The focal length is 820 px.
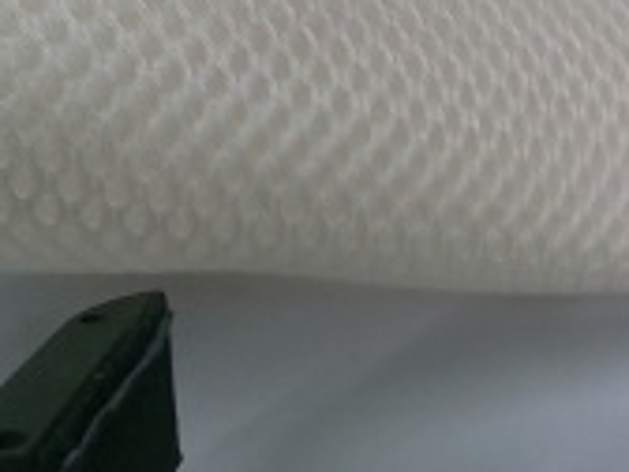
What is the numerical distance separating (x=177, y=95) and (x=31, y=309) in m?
0.049

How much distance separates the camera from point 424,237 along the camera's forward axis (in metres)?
0.102

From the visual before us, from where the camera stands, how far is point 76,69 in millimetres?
109

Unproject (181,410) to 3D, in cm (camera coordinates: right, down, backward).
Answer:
(-2.2, 3.0, -13.8)

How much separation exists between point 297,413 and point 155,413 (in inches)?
1.95

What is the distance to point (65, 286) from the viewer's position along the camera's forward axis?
143mm

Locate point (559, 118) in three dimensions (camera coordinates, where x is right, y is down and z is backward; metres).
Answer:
(0.038, -0.018, -0.124)

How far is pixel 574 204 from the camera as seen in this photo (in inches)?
4.40

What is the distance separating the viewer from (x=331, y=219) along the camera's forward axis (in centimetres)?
10.0

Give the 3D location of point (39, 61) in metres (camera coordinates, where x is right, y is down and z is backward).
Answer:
(-0.035, -0.022, -0.109)

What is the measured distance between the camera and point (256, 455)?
5.29 inches

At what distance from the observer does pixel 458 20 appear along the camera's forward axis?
0.362ft

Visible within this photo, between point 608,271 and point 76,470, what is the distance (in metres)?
0.080

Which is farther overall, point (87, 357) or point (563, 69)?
point (563, 69)

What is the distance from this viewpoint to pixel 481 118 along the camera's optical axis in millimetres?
123

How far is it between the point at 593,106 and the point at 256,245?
59 millimetres

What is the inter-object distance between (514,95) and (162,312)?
2.40 inches

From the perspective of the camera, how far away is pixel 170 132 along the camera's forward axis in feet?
0.364

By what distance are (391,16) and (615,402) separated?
0.254ft

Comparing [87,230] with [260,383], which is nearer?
[87,230]
